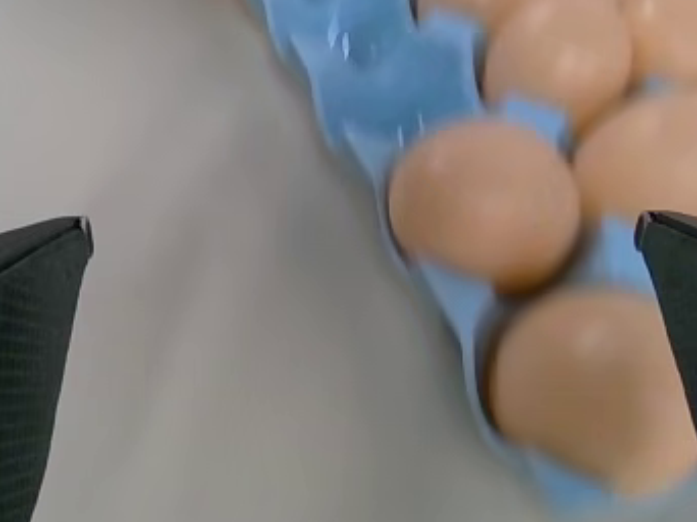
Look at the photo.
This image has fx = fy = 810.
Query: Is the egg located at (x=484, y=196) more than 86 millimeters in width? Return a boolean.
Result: False
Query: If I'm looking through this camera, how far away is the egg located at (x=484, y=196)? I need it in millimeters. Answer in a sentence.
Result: The egg located at (x=484, y=196) sits about 182 millimeters away.
